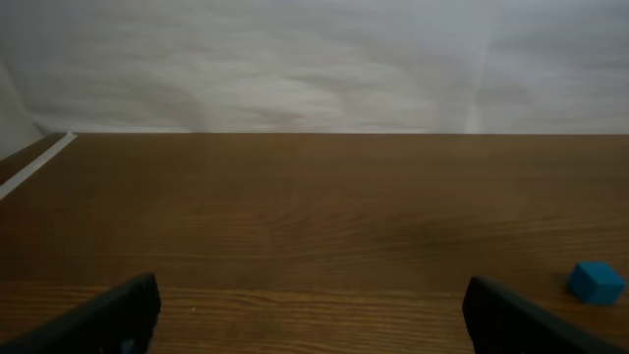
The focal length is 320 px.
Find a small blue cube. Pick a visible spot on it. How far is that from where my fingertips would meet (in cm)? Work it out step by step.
Where the fingertips would meet: at (308, 295), depth ~ 9.6 cm
Small blue cube: at (597, 281), depth ~ 27.8 cm
Forward = object depth - fingertip depth = 27.8 - 9.6 = 18.2 cm
Right of the fingertips ~ 25.5 cm
Down from the fingertips ~ 5.6 cm
Distance = sqrt(forward**2 + right**2 + down**2) = sqrt(18.2**2 + 25.5**2 + 5.6**2) = 31.8 cm
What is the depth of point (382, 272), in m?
0.326
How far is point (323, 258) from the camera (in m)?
0.345
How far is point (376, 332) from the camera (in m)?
0.270
